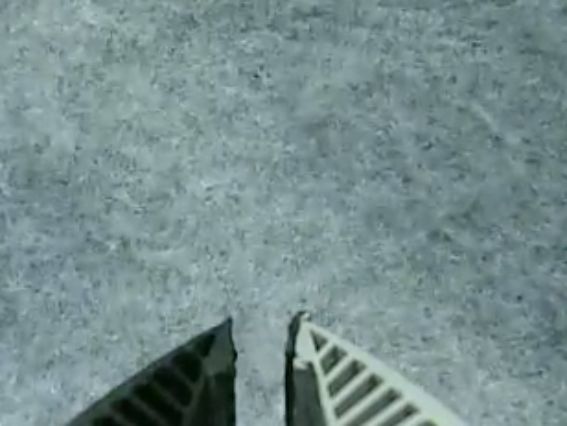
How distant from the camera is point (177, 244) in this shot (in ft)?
0.661

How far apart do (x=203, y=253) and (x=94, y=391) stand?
42mm

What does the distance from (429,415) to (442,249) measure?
0.093 m

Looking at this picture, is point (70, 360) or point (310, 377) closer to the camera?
point (310, 377)

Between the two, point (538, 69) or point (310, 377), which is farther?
point (538, 69)

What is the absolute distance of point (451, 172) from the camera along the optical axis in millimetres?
198

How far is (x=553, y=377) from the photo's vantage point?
0.189 metres

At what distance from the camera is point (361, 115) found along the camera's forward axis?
20.2 centimetres

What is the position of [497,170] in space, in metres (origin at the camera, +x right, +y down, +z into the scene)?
(0.051, -0.010, 0.197)

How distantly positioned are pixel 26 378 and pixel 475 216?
0.375ft

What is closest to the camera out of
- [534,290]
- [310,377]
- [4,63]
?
[310,377]

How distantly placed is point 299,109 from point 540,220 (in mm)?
63

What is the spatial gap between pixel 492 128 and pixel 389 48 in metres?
0.032

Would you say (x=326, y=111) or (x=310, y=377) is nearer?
(x=310, y=377)

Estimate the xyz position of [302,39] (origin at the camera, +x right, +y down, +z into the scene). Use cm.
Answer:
(0.5, -4.3, 20.6)

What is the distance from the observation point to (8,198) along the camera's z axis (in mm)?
207

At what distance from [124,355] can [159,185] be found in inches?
1.65

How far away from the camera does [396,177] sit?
0.653 ft

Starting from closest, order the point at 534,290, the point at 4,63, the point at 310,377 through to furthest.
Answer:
the point at 310,377, the point at 534,290, the point at 4,63

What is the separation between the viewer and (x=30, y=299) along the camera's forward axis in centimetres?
20.3

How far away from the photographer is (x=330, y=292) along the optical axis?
197 millimetres

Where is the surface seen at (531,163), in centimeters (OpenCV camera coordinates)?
(5.8, -1.2, 19.7)

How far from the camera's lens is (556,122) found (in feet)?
0.648
